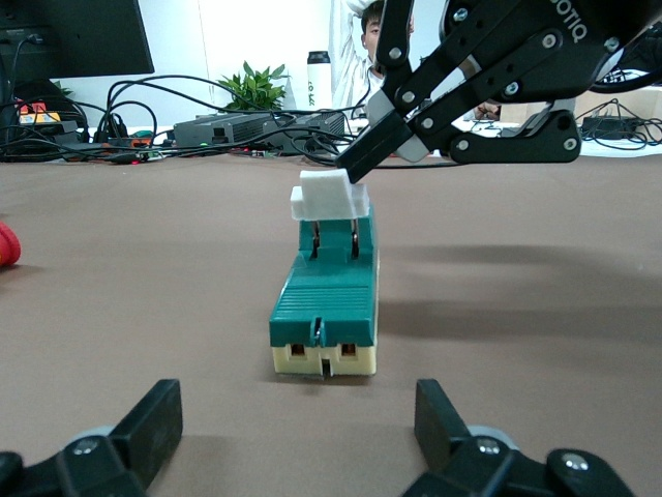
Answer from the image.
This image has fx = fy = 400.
(1) From the viewpoint of this shot, is the surface at 270,186 under 100 centimetres away?
A: No B: Yes
Solution: B
(2) I wonder if the surface at 591,447 is further away from the camera than the surface at 625,358.
A: No B: Yes
Solution: A
(3) whats closer to the camera the surface at 600,224 or the surface at 575,179
A: the surface at 600,224 B: the surface at 575,179
Solution: A
(4) What distance separates the surface at 591,447 from the surface at 575,179?
A: 43 centimetres B: 26 centimetres
Solution: A
(5) Based on this photo, what's the distance between the surface at 502,377 and the surface at 333,146?
A: 103 centimetres B: 191 centimetres C: 55 centimetres D: 355 centimetres
Solution: C
(6) Guess how far the surface at 333,146 is from the lens.
A: 34 centimetres B: 9 centimetres C: 67 centimetres D: 17 centimetres
Solution: C
